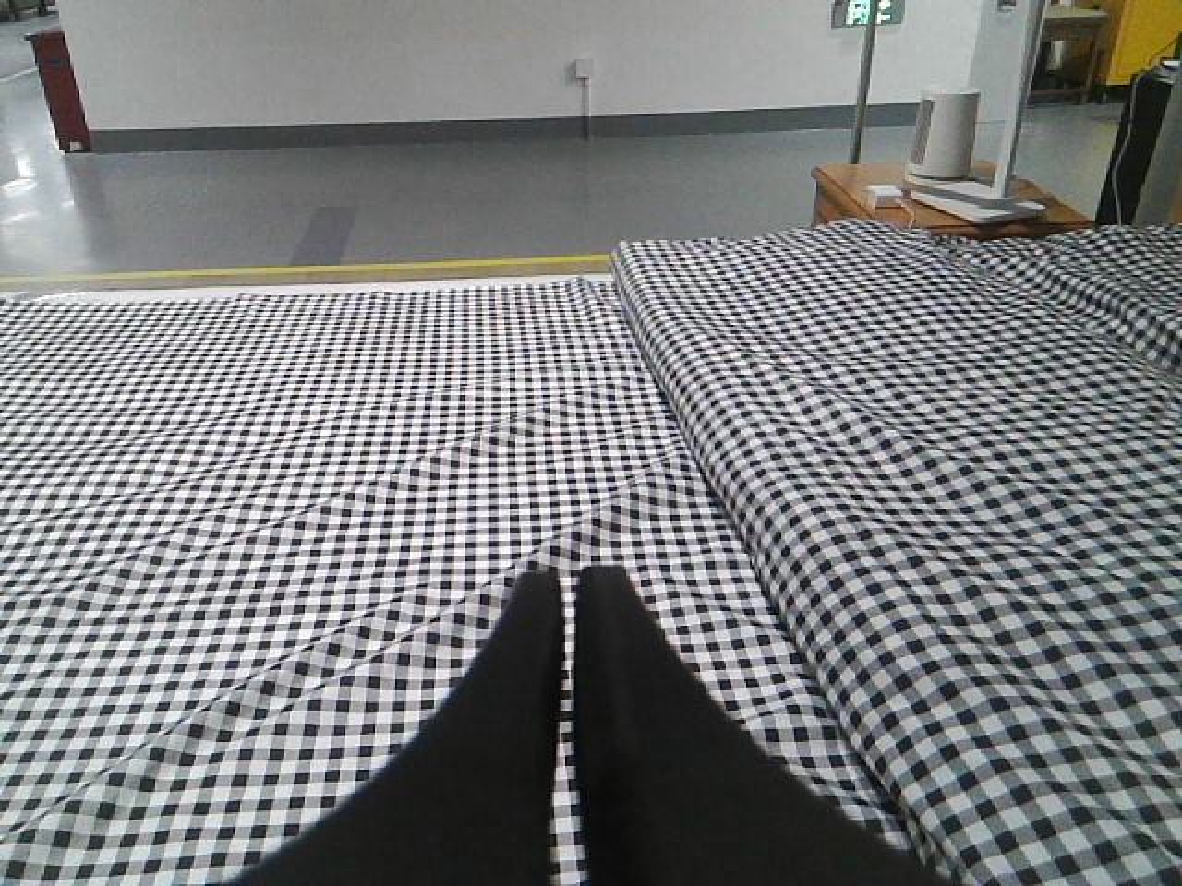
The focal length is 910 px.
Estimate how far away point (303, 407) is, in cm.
112.6
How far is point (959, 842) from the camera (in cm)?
51.4
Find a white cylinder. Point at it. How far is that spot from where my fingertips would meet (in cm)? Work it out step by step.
Where the fingertips would meet: pixel (572, 630), depth ≈ 12.0 cm
White cylinder: pixel (946, 128), depth ≈ 190.2 cm
Ahead = object depth − fingertip depth = 190.2 − 12.0 = 178.2 cm
Right of the fingertips ≈ 77.6 cm
Down from the fingertips ≈ -59.7 cm
Distance = √(ahead² + right² + down²) = √(178.2² + 77.6² + (-59.7)²) = 203.3 cm
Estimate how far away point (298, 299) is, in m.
1.451
